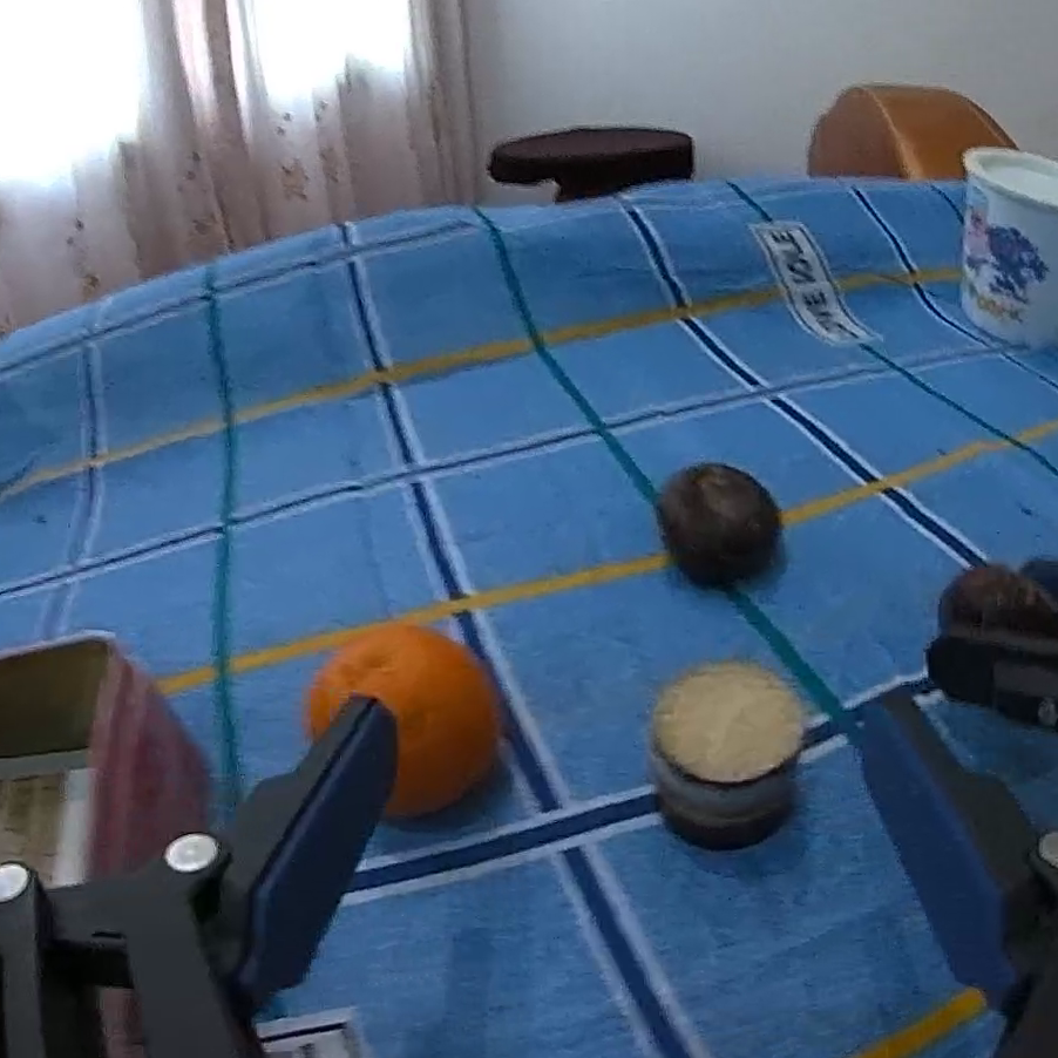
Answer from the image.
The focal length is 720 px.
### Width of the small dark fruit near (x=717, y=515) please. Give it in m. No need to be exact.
0.04

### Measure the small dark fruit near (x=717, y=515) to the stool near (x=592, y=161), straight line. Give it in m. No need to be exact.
1.86

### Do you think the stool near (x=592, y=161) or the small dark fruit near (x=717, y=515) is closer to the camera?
small dark fruit

